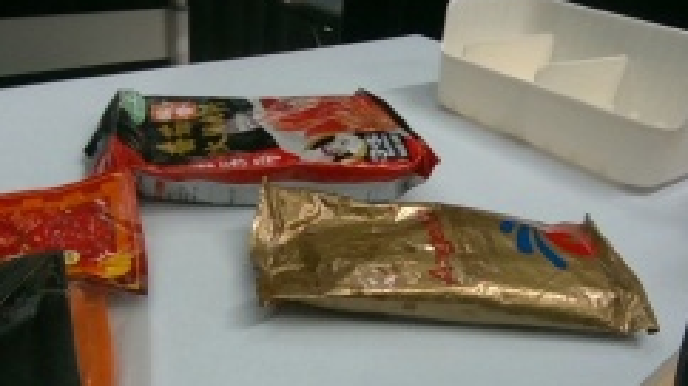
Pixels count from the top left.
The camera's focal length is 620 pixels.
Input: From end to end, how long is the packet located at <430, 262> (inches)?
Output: 7.5 in.
